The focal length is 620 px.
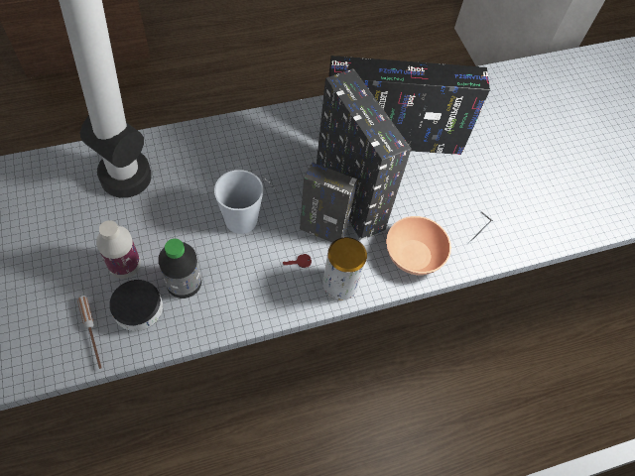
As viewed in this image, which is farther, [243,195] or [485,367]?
[485,367]

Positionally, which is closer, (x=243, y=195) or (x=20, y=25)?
(x=243, y=195)

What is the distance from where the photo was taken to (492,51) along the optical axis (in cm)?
222.2

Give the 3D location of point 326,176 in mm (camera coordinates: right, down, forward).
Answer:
(16, -104, 1045)

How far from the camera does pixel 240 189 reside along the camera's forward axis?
1.161 meters

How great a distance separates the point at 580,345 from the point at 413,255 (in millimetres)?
928

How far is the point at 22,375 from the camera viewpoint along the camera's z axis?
1.020m

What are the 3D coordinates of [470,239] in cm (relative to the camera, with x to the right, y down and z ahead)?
(29.5, 0.3, 120.1)

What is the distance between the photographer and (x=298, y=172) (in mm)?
1255

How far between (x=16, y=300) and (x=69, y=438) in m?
0.677

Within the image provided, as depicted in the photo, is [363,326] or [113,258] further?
[363,326]

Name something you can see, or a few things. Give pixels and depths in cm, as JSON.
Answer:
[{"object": "can", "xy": [136, 304], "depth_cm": 105.6}, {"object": "bowl", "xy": [418, 245], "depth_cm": 118.5}, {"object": "bottle", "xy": [180, 269], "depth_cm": 102.0}]

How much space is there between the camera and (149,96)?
7.167ft

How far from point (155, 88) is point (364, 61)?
126.2 centimetres

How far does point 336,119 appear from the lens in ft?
3.496

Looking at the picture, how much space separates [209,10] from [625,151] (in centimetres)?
167.6

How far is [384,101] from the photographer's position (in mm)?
1172

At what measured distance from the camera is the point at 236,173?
3.684 ft
